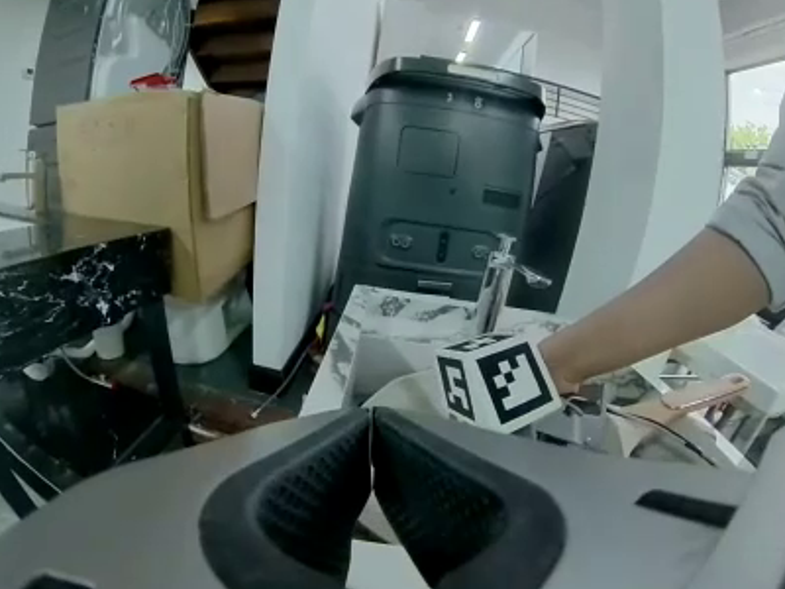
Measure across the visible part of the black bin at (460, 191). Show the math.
Actual span ≈ 53.9 cm
Edge pixels: (352, 179), (531, 200)
Span in pixels = √((531 - 352)² + (200 - 179)²) = 180 px
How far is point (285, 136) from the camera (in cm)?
71.8
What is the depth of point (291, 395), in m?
0.907
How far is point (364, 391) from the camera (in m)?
0.479
